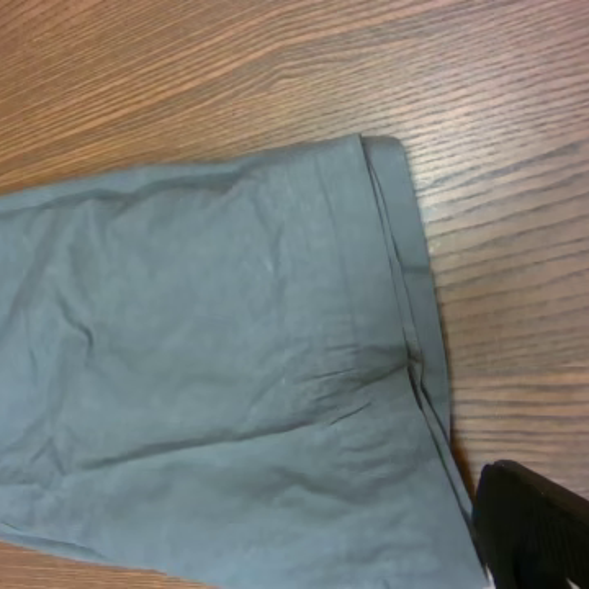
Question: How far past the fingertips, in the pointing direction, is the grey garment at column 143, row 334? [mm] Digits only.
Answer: 263

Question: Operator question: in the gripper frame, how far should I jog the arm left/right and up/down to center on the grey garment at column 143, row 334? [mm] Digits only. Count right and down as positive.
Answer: [-62, 115]

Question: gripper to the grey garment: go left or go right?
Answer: left

